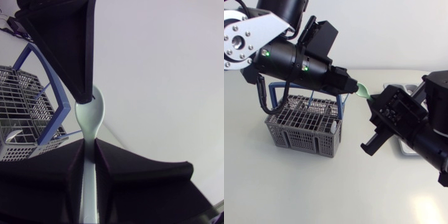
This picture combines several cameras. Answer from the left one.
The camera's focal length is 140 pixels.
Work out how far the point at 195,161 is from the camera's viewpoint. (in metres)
about 0.657 metres
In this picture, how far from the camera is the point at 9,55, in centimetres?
about 49.8 centimetres
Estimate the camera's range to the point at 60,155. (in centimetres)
about 6.2 centimetres
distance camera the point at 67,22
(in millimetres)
about 73 millimetres
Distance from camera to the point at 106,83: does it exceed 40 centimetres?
yes
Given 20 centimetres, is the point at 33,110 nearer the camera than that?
no
